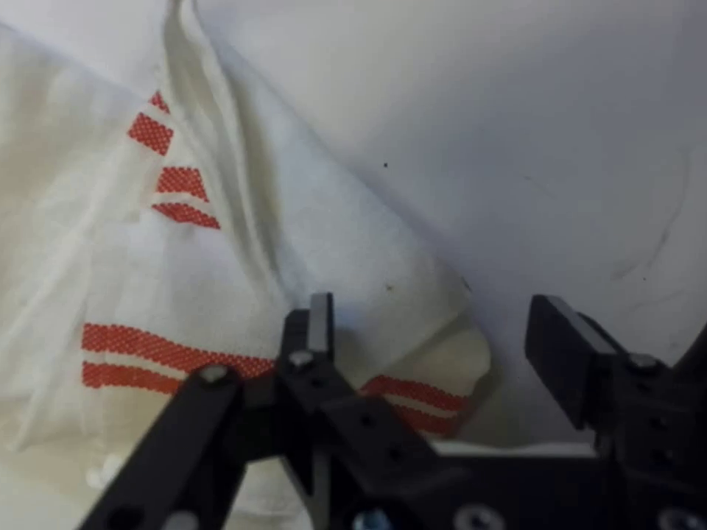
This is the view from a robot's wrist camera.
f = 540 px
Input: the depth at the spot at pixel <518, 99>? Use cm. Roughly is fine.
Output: Roughly 21 cm.
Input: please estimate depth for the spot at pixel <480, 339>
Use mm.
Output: Close to 208 mm.
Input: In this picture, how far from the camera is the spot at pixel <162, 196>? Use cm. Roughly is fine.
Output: The camera is 20 cm from the spot at pixel <162, 196>.
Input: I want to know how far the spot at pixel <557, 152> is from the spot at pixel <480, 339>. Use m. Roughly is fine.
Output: Around 0.08 m.
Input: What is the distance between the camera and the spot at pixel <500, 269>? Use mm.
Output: 220 mm or so.
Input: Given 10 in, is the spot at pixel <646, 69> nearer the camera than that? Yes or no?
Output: yes
